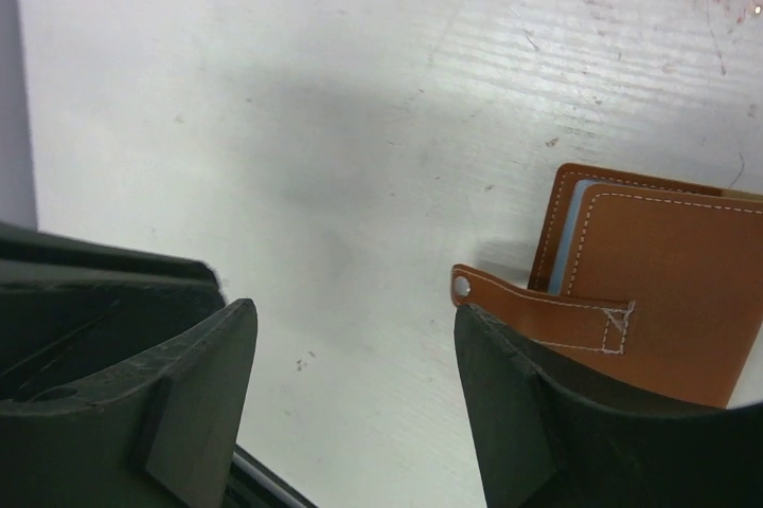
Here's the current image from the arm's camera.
The forward offset of the card holder at (x=652, y=306) from the gripper's fingertips along the approach axis is 0.7 cm.
The lateral move that lines the hand up with the card holder at (x=652, y=306) is 10.6 cm right.
